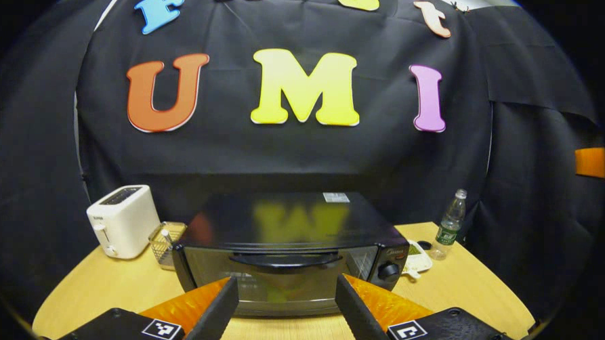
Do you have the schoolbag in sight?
No.

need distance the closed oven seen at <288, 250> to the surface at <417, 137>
About 0.617 m.

